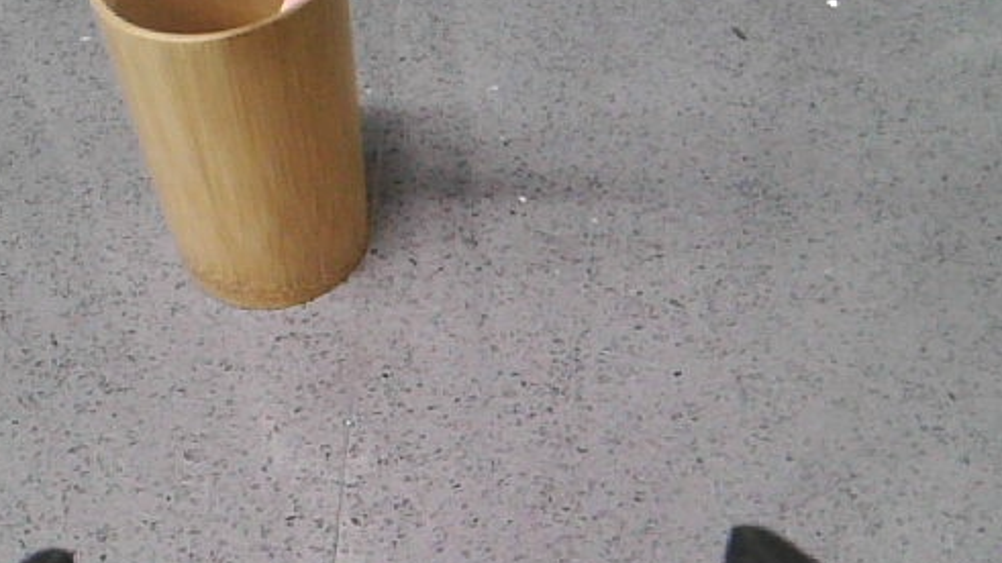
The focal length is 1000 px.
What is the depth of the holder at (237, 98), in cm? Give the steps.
Actual size ≈ 7.8 cm
Opposite edges: (126, 92), (358, 91)
Size in pixels = √((358 - 126)² + (92 - 91)²) = 232 px
Distance from the camera = focal length × actual size / size in pixels = 1000 × 7.8 / 232 = 33.6 cm
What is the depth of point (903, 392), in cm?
36.1
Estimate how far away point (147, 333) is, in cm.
39.3
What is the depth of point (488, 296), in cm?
39.7
